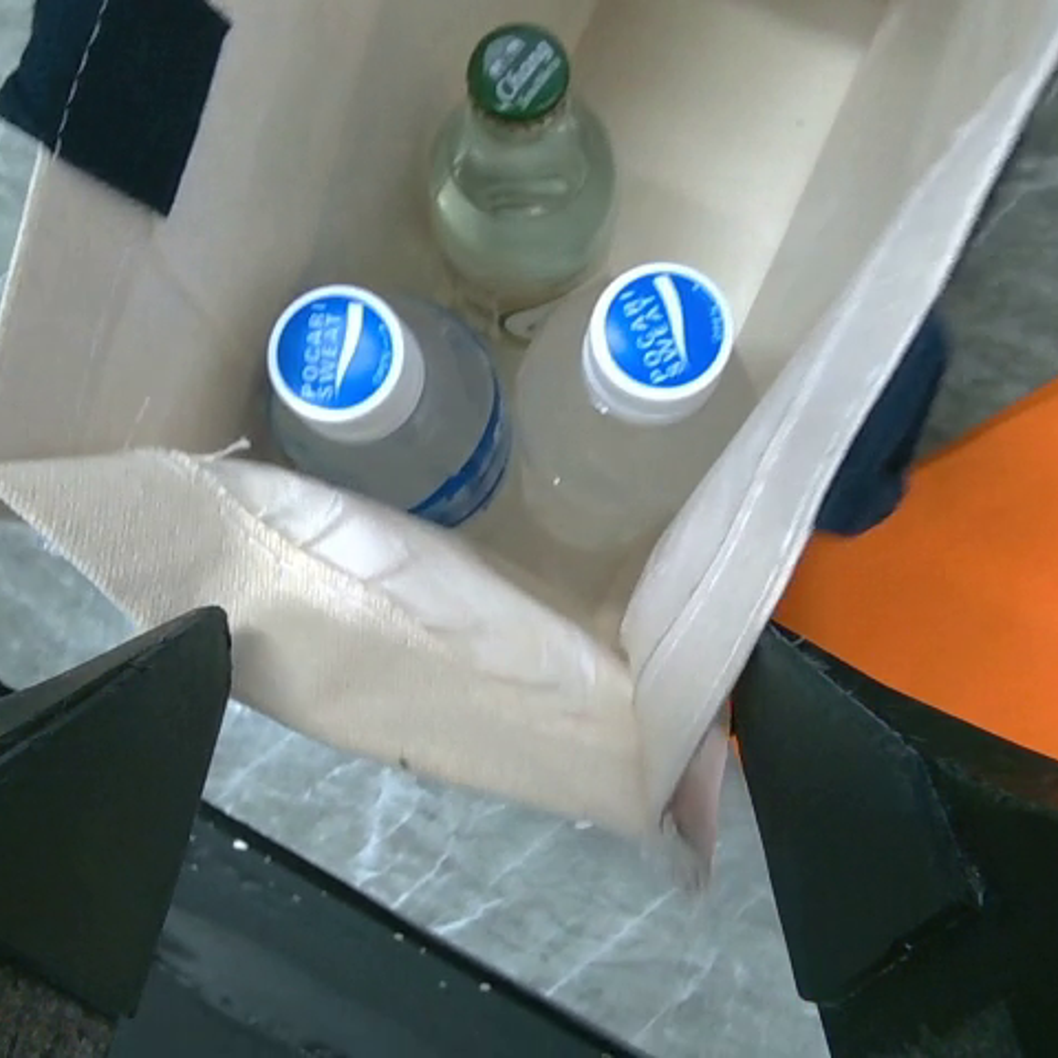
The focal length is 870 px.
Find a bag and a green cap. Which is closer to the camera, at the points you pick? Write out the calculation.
Bag: at (812, 148), depth ≈ 38.6 cm
Green cap: at (519, 67), depth ≈ 22.3 cm
Depths: 22.3 < 38.6
Answer: green cap
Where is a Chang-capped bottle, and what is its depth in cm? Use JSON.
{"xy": [523, 159], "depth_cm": 24.3}
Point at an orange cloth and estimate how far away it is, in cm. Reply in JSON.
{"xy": [1019, 600], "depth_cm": 33.4}
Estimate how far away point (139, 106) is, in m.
0.14
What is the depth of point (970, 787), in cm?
7.2
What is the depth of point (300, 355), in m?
0.18
